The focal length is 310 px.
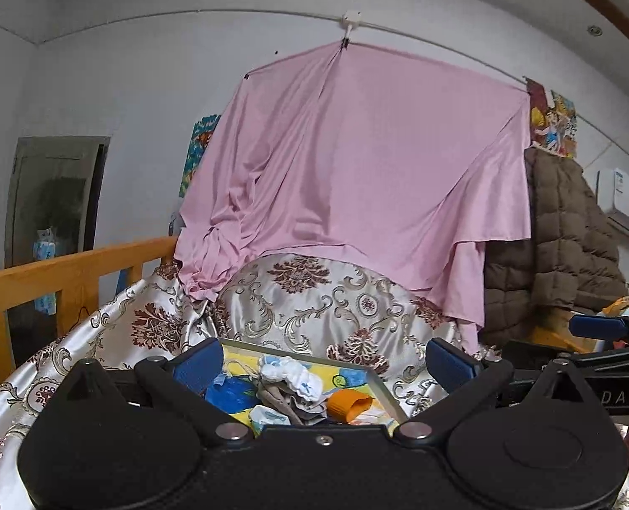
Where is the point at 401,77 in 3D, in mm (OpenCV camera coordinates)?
(346, -729, 1099)

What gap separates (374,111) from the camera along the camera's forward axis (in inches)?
43.56

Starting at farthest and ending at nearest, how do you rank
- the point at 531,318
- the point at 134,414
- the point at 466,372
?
1. the point at 531,318
2. the point at 466,372
3. the point at 134,414

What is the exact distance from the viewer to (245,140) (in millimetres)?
1118

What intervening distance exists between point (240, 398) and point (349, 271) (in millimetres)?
478

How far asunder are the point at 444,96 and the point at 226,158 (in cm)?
90.3

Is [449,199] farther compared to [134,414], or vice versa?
[449,199]

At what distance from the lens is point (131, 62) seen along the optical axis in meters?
1.132

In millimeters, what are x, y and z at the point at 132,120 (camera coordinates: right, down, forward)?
(-835, -622, 1170)

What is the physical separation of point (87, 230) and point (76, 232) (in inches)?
2.79

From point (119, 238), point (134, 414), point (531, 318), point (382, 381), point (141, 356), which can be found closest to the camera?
point (134, 414)

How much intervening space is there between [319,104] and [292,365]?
3.266 feet

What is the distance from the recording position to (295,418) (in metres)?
0.389

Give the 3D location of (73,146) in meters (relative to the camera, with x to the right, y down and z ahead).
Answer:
(-1.209, -0.552, 1.156)

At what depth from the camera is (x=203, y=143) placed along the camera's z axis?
1151mm

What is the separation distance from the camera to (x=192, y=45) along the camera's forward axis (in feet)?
3.678

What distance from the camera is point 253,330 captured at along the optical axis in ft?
2.089

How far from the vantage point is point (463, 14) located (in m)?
1.082

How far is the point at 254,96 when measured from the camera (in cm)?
111.7

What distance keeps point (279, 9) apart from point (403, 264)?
1236 mm

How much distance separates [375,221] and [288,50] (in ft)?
2.688

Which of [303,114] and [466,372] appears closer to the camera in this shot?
[466,372]

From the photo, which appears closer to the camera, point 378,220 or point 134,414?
point 134,414
